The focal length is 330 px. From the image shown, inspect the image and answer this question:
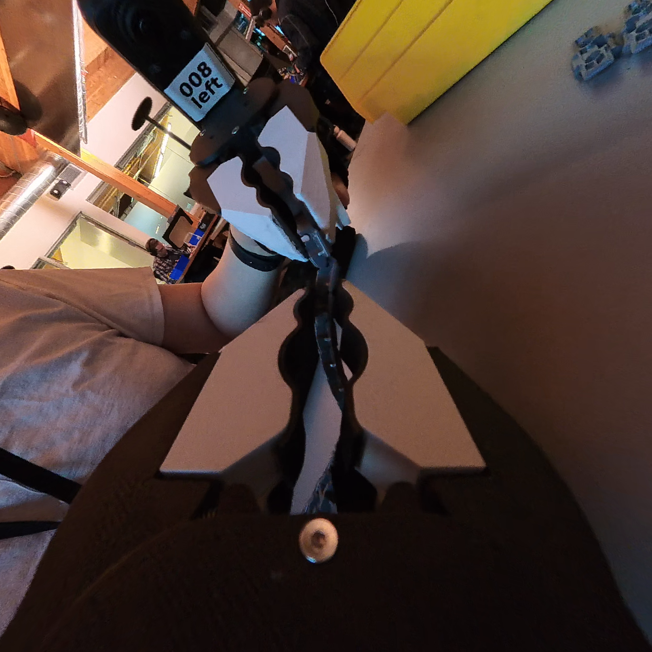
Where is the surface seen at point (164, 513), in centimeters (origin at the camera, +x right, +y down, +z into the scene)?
(-2.8, 3.3, 5.9)

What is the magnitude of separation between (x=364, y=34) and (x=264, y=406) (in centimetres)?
30.7

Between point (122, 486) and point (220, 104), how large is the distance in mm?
243

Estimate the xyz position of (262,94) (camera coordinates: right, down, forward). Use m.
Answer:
(-0.039, -0.145, 0.197)

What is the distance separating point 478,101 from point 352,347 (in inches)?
9.40

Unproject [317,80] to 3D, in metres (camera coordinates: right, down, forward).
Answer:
(-0.063, -1.978, 2.530)

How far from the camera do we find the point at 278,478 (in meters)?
0.08

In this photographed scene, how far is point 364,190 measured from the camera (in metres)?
0.33

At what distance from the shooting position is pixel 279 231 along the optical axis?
5.70 inches

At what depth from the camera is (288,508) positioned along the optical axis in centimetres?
19.3

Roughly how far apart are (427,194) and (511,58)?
110mm

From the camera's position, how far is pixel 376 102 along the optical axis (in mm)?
300

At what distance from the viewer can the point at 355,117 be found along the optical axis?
2794 millimetres

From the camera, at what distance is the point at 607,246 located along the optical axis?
115 millimetres

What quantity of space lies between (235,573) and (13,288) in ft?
1.37

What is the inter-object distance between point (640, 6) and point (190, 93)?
237 millimetres

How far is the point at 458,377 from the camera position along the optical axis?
0.09 m

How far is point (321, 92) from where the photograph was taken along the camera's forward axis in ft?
8.38
